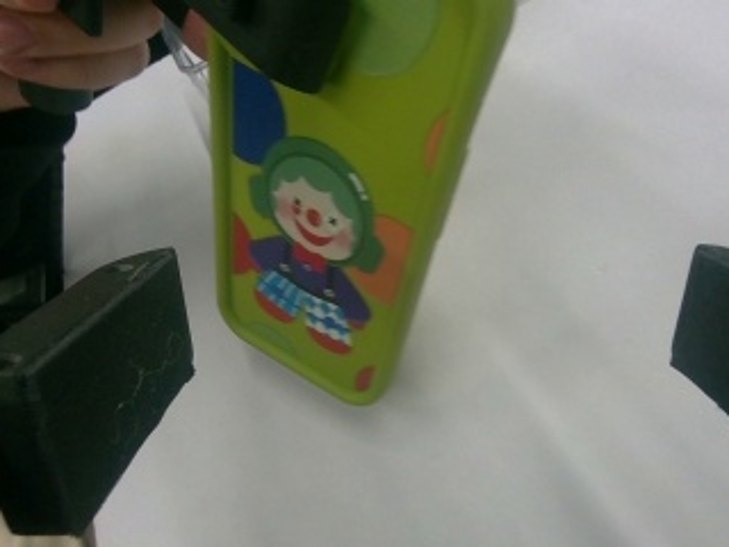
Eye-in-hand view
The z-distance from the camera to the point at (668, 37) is 26.7 centimetres.
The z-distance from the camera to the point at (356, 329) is 16.1 centimetres.
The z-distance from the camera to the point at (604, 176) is 23.1 centimetres.
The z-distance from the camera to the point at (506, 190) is 24.7 centimetres.
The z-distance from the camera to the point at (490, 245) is 23.3 centimetres.
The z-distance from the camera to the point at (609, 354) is 18.6 centimetres.
